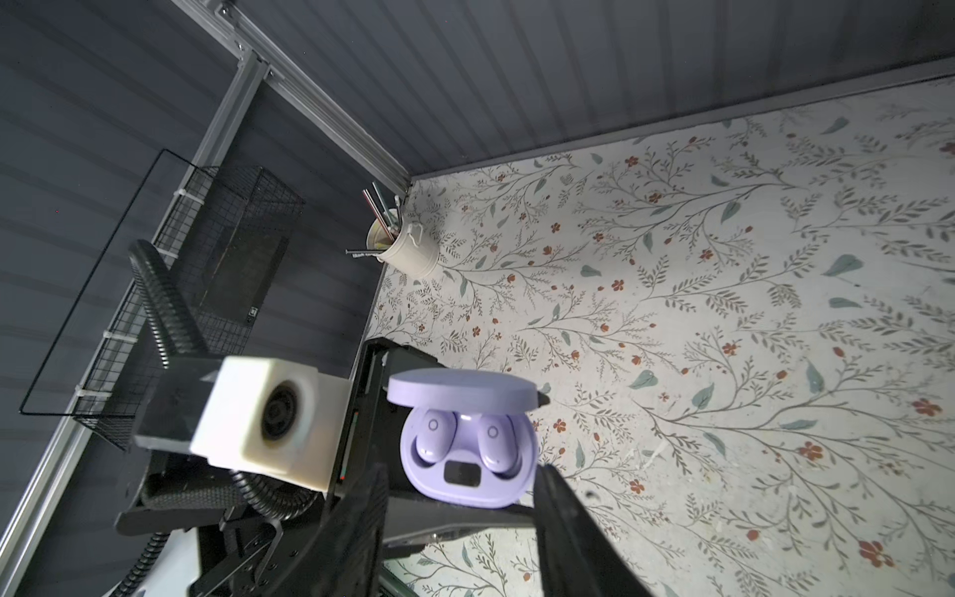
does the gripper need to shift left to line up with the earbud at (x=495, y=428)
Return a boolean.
false

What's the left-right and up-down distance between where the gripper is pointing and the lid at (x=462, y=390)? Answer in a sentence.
That's 1 mm to the left and 8 mm up.

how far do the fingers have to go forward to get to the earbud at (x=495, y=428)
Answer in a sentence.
The earbud at (x=495, y=428) is 32 mm ahead.

